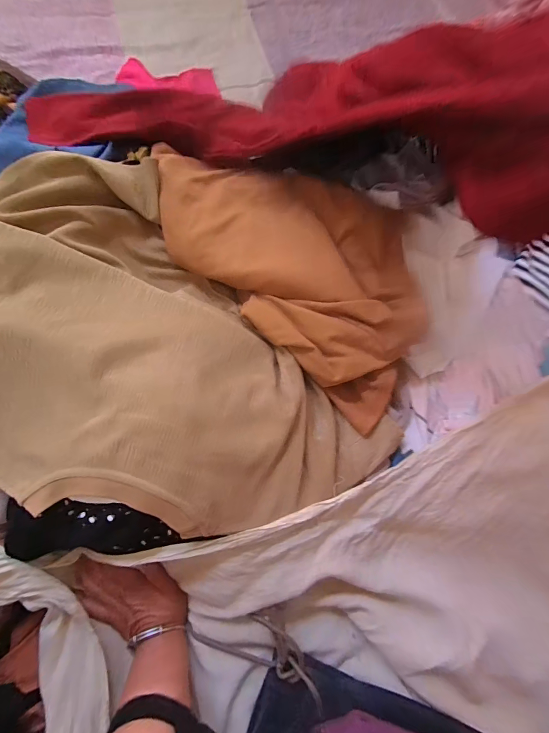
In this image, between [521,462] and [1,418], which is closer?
[1,418]

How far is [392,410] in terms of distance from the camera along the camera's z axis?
41.7 centimetres

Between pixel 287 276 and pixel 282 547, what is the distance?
33.0 centimetres

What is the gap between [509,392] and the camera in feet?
1.336

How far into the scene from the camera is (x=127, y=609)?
40.1cm

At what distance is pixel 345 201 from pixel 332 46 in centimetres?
55.7

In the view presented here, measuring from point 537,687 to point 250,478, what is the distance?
0.455 meters

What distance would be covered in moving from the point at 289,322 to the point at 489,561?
16.09 inches

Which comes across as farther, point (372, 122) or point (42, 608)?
point (42, 608)

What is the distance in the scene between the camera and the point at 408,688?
0.389 meters

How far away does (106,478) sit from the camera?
1.047 feet

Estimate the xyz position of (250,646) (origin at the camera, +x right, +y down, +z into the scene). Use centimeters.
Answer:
(-2.9, 34.1, 39.2)

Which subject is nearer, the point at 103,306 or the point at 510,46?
the point at 510,46

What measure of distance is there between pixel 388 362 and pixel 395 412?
0.222 ft

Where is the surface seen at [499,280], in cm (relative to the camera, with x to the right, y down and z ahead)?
(32.9, -12.6, 47.1)

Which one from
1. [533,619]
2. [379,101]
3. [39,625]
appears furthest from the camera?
[533,619]

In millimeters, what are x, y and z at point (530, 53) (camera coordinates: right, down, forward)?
(175, -214, 220)

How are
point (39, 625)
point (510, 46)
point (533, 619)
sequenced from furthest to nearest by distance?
point (533, 619) → point (39, 625) → point (510, 46)

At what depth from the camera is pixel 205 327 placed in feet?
1.278

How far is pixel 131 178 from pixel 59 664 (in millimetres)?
599

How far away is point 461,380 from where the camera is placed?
418mm

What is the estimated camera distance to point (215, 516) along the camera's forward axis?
1.124 ft

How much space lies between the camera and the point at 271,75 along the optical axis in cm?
70.5
